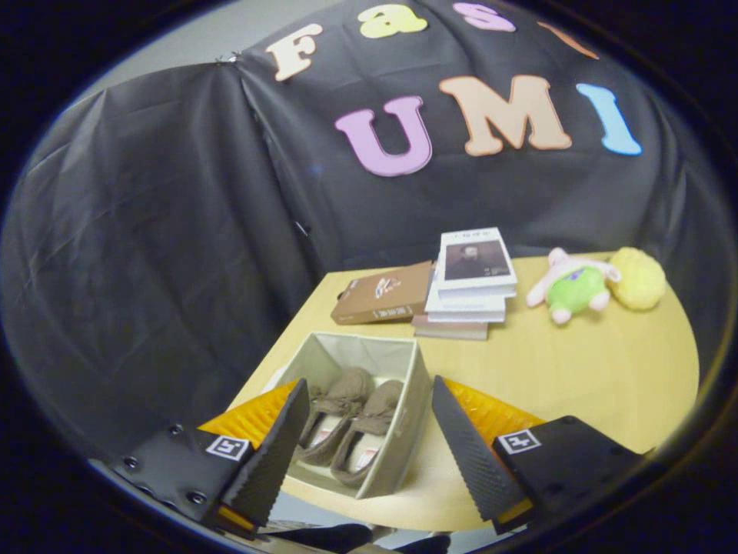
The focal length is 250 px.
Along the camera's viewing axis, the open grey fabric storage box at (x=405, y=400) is 26.3 centimeters out.
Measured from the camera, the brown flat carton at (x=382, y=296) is 62.6 centimeters away.
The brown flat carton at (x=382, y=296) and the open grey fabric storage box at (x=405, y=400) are 38.0 centimeters apart.
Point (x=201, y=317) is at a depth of 65.6 centimeters.
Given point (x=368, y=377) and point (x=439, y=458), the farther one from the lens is point (x=368, y=377).
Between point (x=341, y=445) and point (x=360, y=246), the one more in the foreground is point (x=341, y=445).
